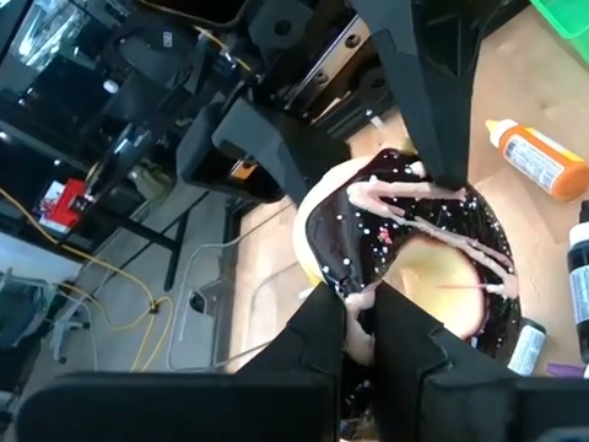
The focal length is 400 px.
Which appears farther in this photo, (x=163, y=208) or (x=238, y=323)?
(x=163, y=208)

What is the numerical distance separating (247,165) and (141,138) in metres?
2.225

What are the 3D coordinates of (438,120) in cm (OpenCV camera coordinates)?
(3.9, -2.7, 10.4)

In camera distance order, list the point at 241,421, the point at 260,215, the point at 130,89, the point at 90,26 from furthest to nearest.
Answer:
the point at 90,26
the point at 130,89
the point at 260,215
the point at 241,421

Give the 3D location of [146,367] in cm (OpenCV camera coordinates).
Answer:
(-94.9, 94.5, 258.2)

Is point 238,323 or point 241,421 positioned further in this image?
point 238,323

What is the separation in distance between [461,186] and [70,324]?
465.8 cm

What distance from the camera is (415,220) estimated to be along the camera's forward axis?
104mm

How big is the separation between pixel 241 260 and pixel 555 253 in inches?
18.47

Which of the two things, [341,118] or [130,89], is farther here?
[130,89]

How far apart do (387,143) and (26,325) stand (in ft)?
14.679

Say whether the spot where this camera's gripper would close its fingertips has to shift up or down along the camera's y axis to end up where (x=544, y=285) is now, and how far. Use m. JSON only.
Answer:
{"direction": "down", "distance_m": 0.031}

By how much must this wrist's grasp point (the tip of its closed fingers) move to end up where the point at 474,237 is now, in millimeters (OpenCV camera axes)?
(36, -15, 3)

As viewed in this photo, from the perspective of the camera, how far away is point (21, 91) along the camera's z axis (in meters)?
3.513

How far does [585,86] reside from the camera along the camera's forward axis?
357 millimetres

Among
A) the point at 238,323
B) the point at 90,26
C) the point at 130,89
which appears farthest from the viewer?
the point at 90,26

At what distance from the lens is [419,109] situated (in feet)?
0.349

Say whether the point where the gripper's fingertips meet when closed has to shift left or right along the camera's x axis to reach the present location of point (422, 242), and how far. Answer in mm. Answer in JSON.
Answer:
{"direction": "right", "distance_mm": 19}

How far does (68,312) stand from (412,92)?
15.804 feet

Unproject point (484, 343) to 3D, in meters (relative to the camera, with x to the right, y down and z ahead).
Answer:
(0.052, 0.033, 0.105)

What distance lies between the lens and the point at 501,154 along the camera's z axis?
0.391 metres

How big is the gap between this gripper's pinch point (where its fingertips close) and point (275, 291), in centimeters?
45.7

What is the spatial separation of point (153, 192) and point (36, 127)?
1.126 m

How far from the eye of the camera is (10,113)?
353.9 cm

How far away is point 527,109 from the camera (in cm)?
39.3

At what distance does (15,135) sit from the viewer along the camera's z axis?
3.613 metres

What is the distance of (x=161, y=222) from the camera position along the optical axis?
3735 mm
